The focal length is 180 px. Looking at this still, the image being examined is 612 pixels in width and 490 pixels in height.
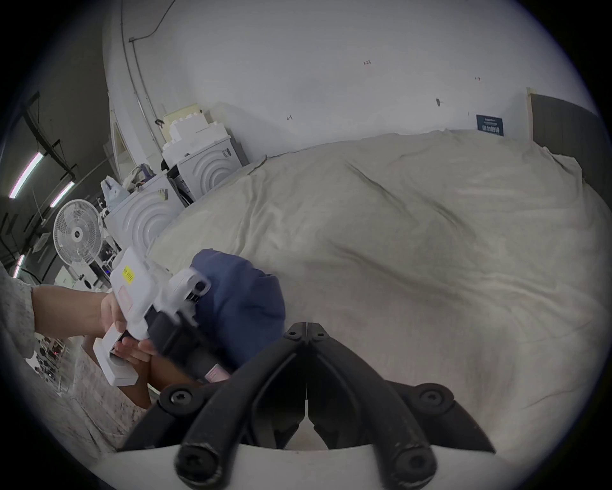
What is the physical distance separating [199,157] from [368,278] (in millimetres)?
1491

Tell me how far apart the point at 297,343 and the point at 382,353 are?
0.11m

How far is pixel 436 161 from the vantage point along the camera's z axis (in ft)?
1.23

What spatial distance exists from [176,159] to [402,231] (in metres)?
1.50

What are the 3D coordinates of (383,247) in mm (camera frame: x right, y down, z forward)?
(110, 4, 243)

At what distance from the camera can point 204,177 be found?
4.013 feet

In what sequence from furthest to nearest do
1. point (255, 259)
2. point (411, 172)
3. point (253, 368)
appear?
point (411, 172) > point (255, 259) > point (253, 368)

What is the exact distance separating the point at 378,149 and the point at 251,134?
1.24 metres

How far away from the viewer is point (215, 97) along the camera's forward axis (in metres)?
1.20

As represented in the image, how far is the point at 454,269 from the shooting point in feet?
0.56

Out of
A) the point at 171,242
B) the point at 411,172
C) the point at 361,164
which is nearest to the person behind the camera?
the point at 411,172

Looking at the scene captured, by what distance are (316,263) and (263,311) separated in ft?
0.36

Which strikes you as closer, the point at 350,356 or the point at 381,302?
the point at 350,356

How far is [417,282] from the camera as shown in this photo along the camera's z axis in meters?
0.18

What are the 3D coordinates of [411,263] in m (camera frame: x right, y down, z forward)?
(0.134, 0.023, 0.205)

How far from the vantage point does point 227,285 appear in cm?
19.0

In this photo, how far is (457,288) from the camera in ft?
0.50

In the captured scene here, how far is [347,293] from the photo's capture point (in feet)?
0.69

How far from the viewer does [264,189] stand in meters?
0.62

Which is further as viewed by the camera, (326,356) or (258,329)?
(258,329)

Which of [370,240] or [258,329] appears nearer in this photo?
[258,329]

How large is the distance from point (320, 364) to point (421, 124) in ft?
3.81

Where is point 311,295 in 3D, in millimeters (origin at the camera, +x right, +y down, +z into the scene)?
(7, 65, 228)
